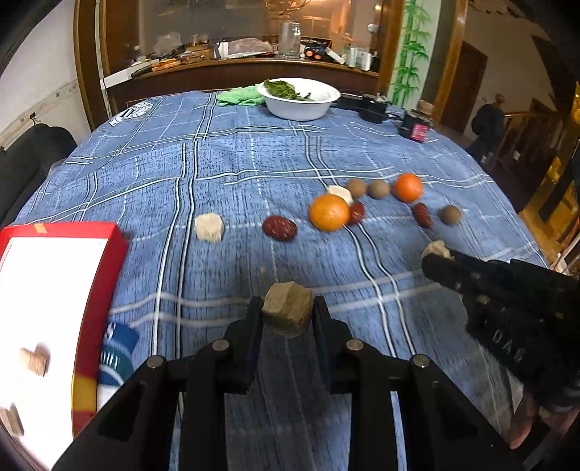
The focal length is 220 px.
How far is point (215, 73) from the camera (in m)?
0.561
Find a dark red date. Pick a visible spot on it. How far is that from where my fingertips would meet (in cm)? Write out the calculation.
Where the fingertips would meet: pixel (287, 303), depth ≈ 13.1 cm
Dark red date: pixel (278, 228), depth ≈ 16.6 cm
Ahead = object depth - fingertip depth = 16.6 - 13.1 = 3.5 cm
Right of the fingertips ≈ -0.6 cm
Down from the fingertips ≈ -4.8 cm
Total distance = √(ahead² + right² + down²) = √(3.5² + (-0.6)² + (-4.8)²) = 6.0 cm
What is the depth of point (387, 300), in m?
0.144
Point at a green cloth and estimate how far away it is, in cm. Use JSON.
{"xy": [246, 95], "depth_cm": 39.5}
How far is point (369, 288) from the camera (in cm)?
15.0
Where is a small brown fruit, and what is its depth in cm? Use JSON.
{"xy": [379, 188], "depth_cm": 20.8}
